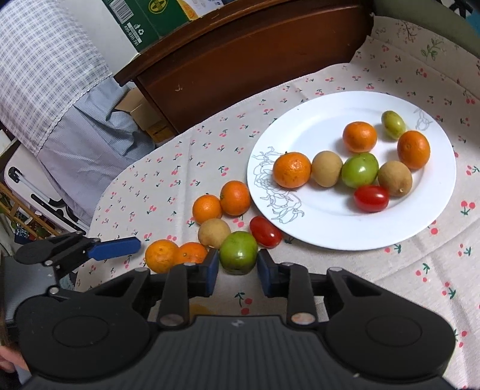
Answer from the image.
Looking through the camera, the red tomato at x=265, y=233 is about 17 cm away.
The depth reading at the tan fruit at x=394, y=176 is 13 cm.
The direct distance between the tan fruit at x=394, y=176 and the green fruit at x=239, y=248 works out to 12 cm.
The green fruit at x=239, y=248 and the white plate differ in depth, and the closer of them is the green fruit.
